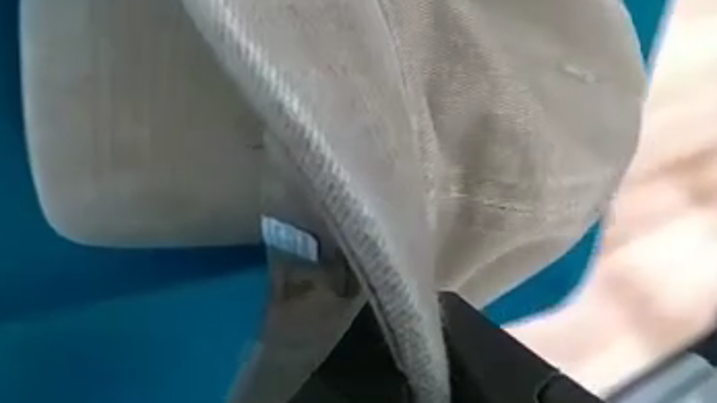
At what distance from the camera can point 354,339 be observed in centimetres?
8.5

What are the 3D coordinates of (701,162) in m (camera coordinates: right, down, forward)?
(0.231, -0.026, 0.449)

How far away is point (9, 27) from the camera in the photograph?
7.82 inches

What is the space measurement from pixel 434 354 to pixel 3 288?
19.4 centimetres

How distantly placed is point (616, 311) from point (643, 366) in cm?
10.0

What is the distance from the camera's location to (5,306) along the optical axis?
22.5 centimetres

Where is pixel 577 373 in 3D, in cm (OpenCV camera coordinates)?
(15.9, 12.5, 48.4)

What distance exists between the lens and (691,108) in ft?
1.351

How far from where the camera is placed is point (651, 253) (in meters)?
0.466

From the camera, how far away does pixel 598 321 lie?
46.5 cm

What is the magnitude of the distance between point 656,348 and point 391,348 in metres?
0.527

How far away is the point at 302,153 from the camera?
0.080 m

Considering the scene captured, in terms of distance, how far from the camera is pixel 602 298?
45.5 cm

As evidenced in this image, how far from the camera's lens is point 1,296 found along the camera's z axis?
224 mm

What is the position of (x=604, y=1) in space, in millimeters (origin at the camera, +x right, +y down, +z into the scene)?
(69, -56, 188)

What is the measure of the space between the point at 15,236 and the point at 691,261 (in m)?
0.463
